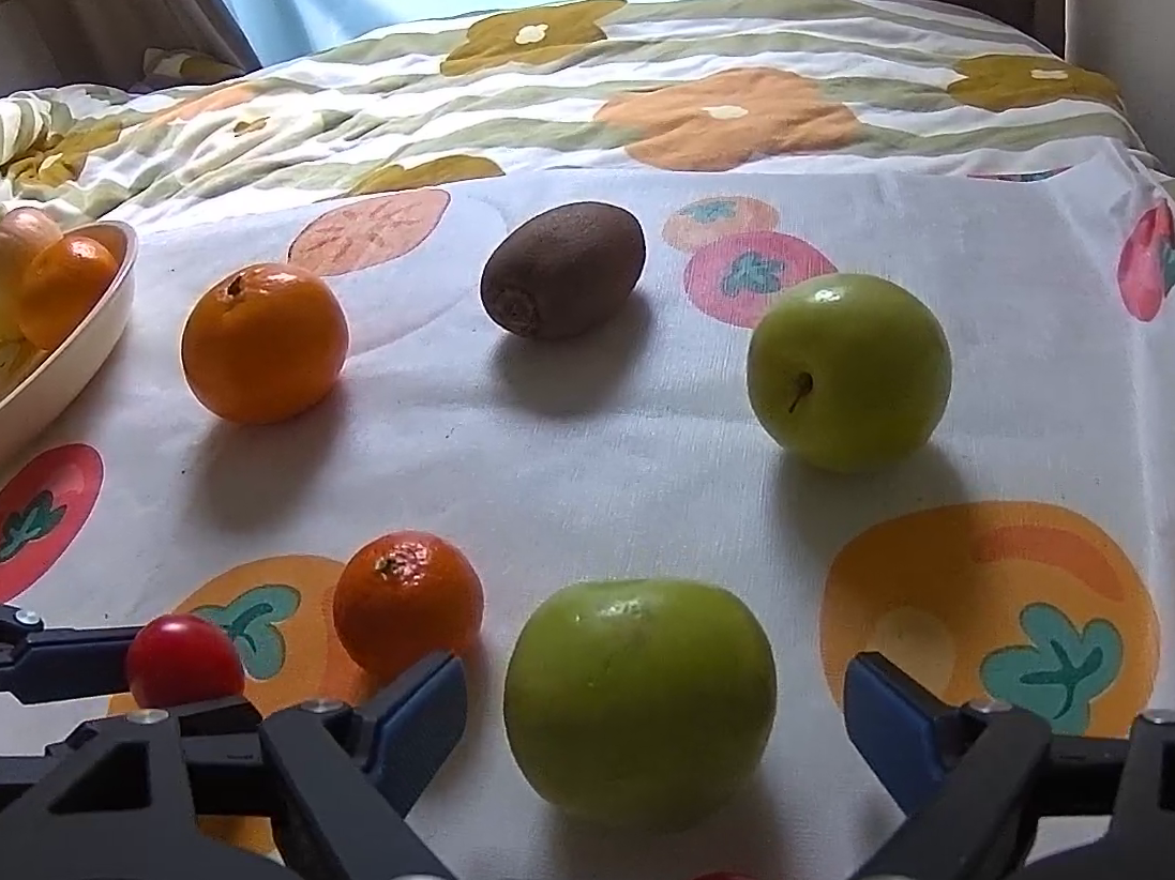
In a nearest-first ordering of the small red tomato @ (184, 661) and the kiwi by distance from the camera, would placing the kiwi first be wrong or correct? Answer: wrong
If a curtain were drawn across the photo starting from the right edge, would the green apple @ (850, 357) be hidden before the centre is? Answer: yes
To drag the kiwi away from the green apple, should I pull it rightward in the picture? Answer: no
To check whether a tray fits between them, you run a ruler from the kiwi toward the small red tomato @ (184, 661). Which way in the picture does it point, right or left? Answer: left
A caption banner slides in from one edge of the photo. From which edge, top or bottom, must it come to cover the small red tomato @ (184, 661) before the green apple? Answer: bottom
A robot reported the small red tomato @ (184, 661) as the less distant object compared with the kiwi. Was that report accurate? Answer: yes
